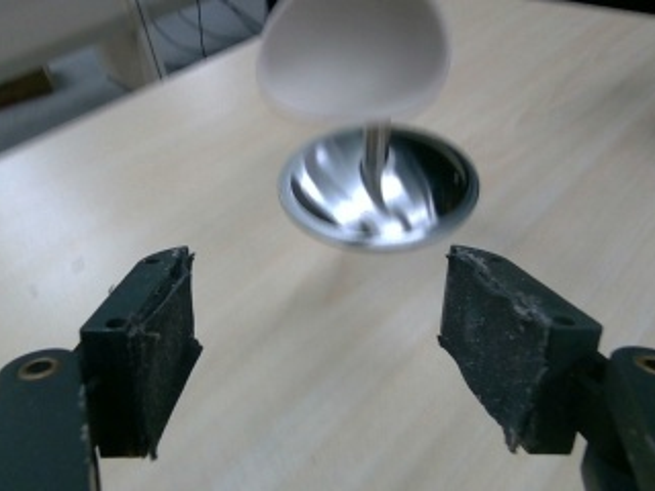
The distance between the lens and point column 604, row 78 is 43.9 centimetres.
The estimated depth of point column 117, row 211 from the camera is 33.0 centimetres.
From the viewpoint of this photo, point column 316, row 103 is 21.8 centimetres away.
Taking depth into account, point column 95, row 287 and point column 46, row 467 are 26.3 centimetres apart.
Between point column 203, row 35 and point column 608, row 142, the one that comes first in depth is point column 608, row 142.
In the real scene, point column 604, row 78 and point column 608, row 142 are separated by 10.8 centimetres, point to point.
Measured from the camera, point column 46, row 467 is 4.6 centimetres away.
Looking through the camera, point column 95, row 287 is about 27.9 centimetres away.
